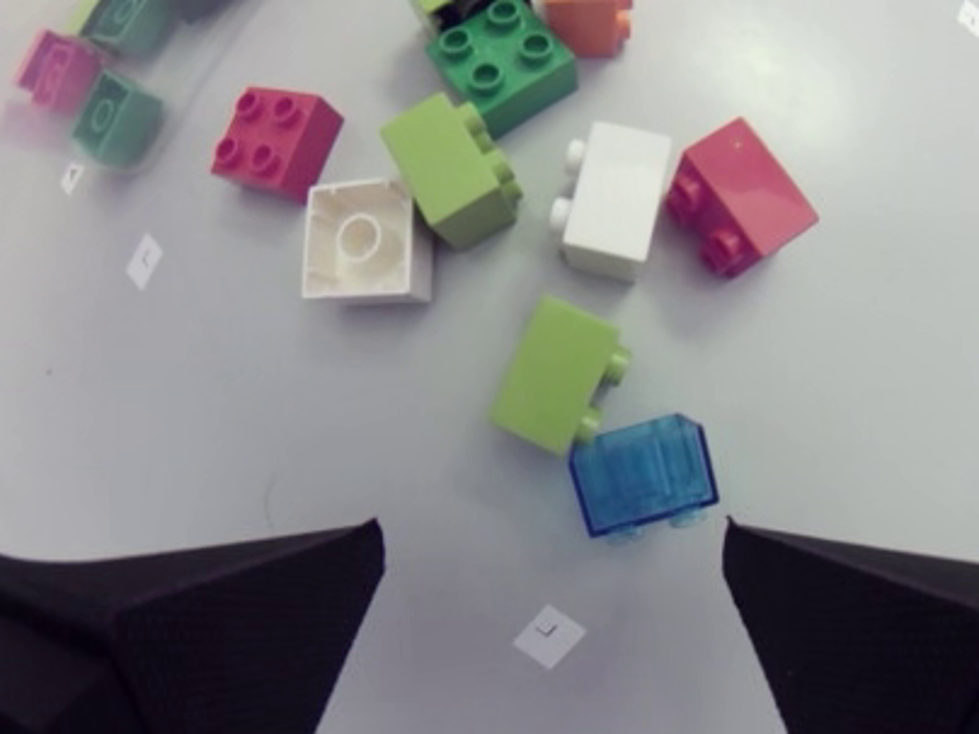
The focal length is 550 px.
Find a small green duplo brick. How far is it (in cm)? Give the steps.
Pixel: (570, 354)
Endpoints: (530, 441), (592, 318)
Apparent size = √((592 - 530)² + (441 - 318)²) = 138 px
Physical size ≈ 3.1 cm
Depth = focal length · physical size / apparent size = 550 · 3.1 / 138 = 12.4 cm
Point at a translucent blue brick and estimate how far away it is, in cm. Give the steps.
Pixel: (640, 471)
Endpoints: (581, 494), (708, 462)
Apparent size = √((708 - 581)² + (494 - 462)²) = 131 px
Physical size ≈ 3.0 cm
Depth = focal length · physical size / apparent size = 550 · 3.0 / 131 = 12.6 cm
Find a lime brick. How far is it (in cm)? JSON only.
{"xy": [454, 168], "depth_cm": 12.0}
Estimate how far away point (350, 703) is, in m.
0.164
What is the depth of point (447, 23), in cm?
13.1
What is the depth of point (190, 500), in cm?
16.6
